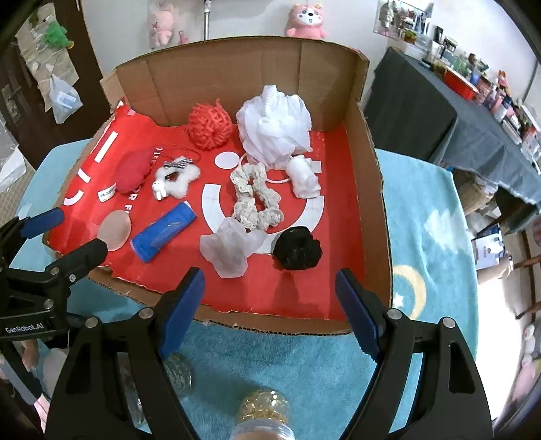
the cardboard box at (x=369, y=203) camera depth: 168 millimetres
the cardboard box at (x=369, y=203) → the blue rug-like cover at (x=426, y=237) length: 125 millimetres
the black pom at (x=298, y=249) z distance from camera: 168 millimetres
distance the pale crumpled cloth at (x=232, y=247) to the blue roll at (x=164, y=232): 74 millimetres
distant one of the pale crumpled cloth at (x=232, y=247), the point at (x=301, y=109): the point at (x=301, y=109)
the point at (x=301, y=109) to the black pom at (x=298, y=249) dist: 160 millimetres
